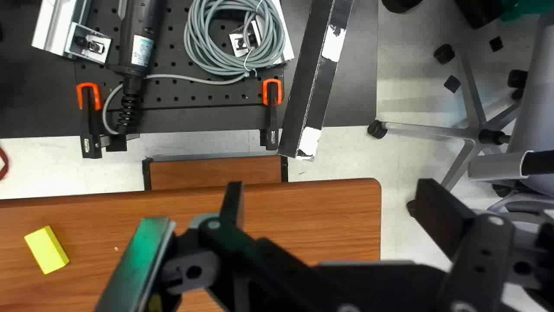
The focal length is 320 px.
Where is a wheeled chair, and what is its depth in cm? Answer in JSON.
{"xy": [474, 130], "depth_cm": 122.4}
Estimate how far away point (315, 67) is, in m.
0.479
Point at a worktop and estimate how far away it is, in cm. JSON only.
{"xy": [311, 216], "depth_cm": 49.7}
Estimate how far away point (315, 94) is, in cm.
49.5
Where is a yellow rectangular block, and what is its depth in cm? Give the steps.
Pixel: (46, 250)
Edge pixels: (36, 230), (58, 269)
Span in pixels = √((58 − 36)² + (269 − 230)²) = 45 px
Physical span ≈ 6.1 cm
Depth = focal length × physical span / span in pixels = 320 × 6.1 / 45 = 43.4 cm
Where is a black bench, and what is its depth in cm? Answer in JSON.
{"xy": [194, 119], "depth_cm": 49.4}
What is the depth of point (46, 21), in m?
0.412
